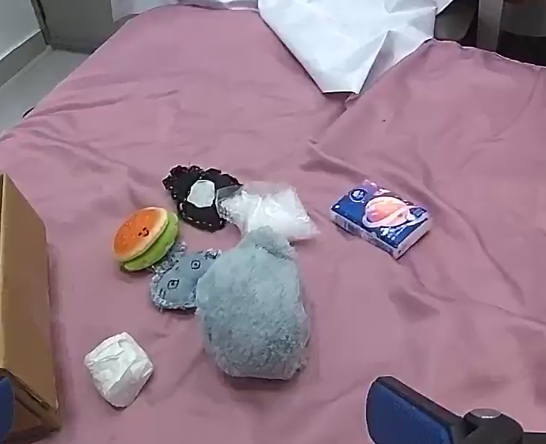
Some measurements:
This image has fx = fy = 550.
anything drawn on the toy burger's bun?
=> Yes, it has a small simple face on its orange bun.
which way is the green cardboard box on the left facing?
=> The cardboard box on the left is brown, not green.
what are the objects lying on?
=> They're on a wrinkled pink cloth.
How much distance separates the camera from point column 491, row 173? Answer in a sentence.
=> The distance between the lens and point column 491, row 173 is 0.498 meters.
